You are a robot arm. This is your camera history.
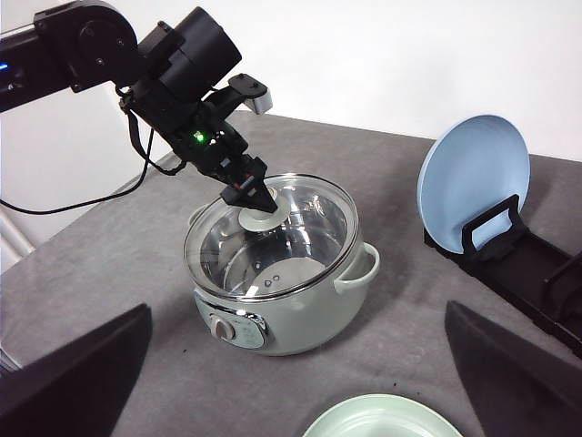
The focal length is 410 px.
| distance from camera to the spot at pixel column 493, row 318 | 540 millimetres |
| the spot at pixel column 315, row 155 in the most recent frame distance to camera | 913 millimetres |
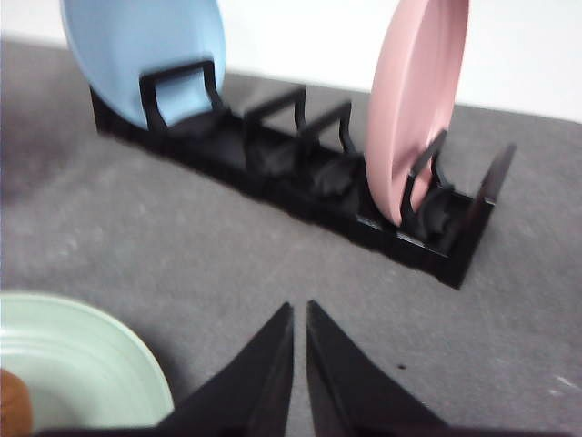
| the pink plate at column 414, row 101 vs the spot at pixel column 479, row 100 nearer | the pink plate at column 414, row 101 |
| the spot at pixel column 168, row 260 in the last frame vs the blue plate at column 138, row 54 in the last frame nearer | the spot at pixel column 168, row 260 in the last frame |
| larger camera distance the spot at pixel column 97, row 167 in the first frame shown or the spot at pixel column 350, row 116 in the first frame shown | the spot at pixel column 97, row 167 in the first frame shown |
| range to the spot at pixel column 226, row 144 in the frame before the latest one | 442 millimetres |
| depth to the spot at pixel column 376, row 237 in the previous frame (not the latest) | 692 millimetres |
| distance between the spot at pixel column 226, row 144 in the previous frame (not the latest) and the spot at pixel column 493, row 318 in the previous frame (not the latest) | 405 millimetres |
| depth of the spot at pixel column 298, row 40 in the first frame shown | 921 millimetres |
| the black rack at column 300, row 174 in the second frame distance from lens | 359 millimetres |
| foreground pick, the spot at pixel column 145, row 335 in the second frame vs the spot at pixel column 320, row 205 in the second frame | the spot at pixel column 145, row 335 in the second frame |
